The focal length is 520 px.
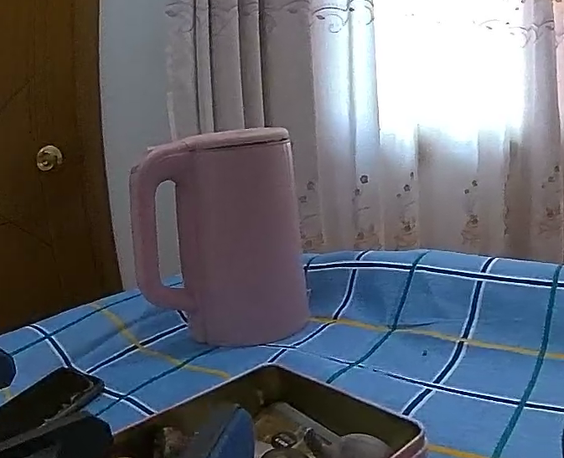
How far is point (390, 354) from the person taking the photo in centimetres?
46.4

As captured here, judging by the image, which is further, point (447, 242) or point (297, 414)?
point (447, 242)

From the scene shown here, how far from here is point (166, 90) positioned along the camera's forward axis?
104.0 cm

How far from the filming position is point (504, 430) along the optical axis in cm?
31.8

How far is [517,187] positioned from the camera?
4.589ft

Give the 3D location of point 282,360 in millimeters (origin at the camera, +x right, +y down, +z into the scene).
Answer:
(-2, 122, 472)

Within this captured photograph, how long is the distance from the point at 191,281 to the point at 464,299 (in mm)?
282

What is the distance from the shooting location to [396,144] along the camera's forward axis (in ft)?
4.11

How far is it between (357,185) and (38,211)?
0.75 meters

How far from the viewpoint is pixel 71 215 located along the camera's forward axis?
44.58 inches

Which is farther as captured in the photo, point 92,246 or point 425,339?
point 92,246

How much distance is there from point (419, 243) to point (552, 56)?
2.223ft

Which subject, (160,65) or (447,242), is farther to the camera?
(447,242)

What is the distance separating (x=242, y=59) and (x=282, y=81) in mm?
109

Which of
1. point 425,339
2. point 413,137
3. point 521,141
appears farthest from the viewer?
point 521,141

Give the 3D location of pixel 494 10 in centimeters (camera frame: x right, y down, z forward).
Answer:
(56.8, -63.9, 128.0)

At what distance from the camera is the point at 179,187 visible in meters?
0.52

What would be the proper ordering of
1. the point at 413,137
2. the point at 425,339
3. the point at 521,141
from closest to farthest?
the point at 425,339, the point at 413,137, the point at 521,141

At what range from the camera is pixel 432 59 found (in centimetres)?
125.8

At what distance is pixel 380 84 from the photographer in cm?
119.7

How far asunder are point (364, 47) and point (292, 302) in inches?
32.09

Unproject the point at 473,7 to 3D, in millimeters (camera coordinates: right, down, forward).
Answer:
(493, -626, 1254)

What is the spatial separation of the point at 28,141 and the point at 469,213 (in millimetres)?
1134
